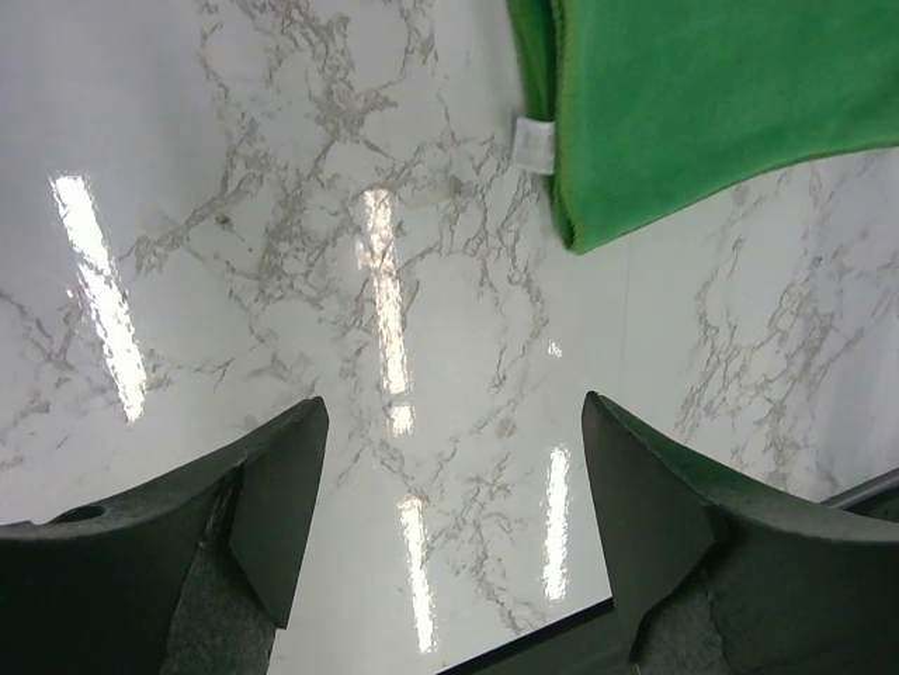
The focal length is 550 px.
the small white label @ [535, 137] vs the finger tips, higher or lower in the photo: higher
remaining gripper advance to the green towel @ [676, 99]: 0.170 metres
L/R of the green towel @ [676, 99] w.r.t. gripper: right
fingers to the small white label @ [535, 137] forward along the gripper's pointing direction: 0.153 metres
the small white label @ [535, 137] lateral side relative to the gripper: right
